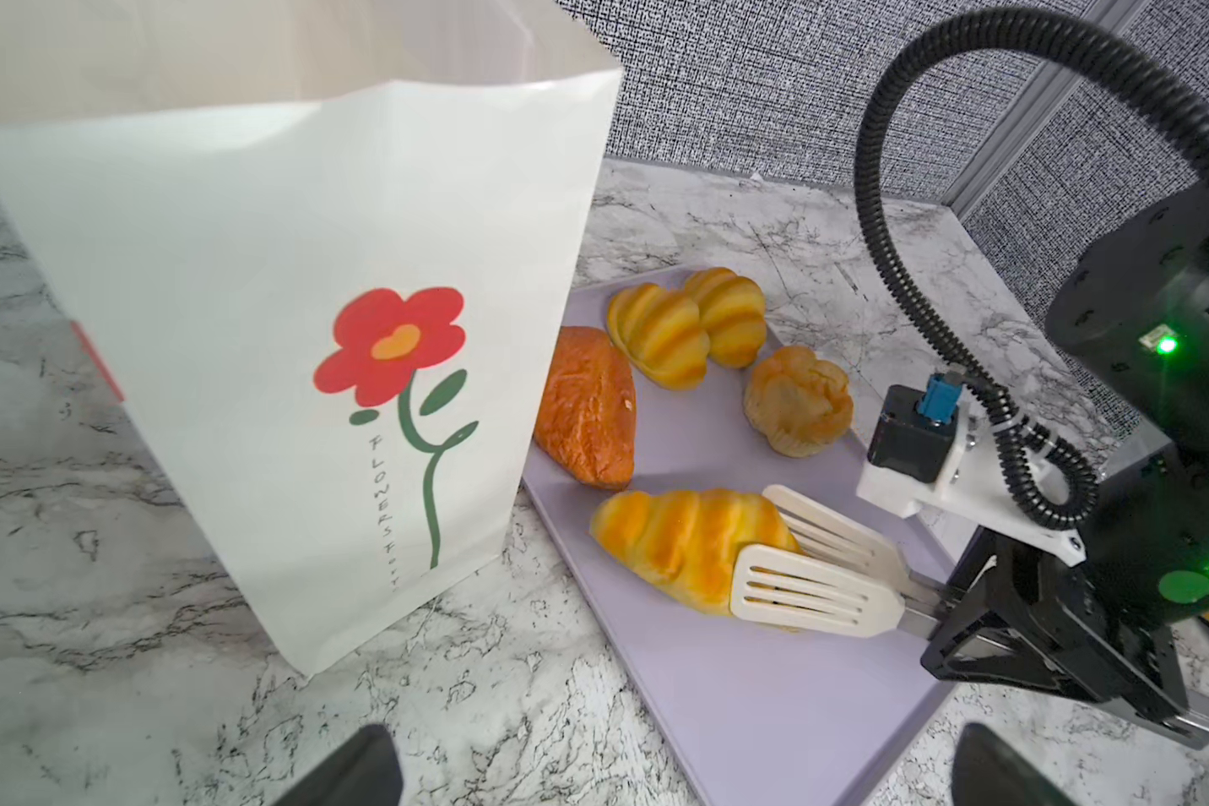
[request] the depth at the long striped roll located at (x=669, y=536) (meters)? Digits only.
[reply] 0.307
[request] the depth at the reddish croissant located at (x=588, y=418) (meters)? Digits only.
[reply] 0.360
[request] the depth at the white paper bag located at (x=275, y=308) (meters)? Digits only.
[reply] 0.111
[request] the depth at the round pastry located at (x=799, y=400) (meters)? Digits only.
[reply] 0.424
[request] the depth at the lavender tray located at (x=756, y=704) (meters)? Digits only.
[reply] 0.339
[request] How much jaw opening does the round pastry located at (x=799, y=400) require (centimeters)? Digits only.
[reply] 8.2
